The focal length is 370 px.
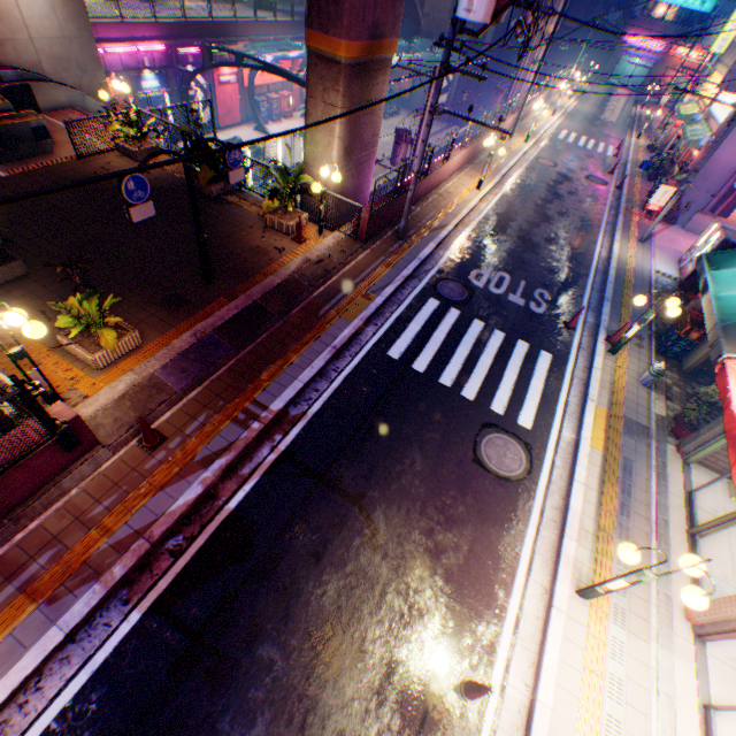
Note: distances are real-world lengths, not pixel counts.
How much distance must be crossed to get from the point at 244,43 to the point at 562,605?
4041cm

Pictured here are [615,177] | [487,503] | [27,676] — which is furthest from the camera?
[615,177]

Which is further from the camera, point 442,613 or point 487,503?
point 487,503

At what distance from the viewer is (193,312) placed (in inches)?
363

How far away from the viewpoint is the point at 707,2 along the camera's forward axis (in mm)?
44750

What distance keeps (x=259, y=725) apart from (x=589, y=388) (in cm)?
1007

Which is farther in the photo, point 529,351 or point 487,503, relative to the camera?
point 529,351

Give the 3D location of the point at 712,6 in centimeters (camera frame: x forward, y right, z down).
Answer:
(4472, 4185, -4395)

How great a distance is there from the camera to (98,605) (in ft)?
17.8

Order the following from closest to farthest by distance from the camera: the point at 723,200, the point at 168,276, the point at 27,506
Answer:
1. the point at 27,506
2. the point at 168,276
3. the point at 723,200

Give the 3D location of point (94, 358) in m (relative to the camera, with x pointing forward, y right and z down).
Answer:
(7.32, -5.43, -0.19)

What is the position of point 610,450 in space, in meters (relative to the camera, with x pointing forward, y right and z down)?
(8.80, 5.79, 1.97)

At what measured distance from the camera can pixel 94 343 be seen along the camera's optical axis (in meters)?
7.59

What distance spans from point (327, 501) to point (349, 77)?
11366 mm

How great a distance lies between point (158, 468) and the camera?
6742mm

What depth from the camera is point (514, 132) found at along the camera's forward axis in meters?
26.2

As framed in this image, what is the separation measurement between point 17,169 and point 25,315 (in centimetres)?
1068

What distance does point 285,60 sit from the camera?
28969 millimetres

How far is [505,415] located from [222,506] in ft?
22.1

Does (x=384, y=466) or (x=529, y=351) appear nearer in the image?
(x=384, y=466)

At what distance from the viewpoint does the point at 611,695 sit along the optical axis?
5.66 meters

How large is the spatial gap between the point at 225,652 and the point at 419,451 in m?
4.83

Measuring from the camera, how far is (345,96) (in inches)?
424
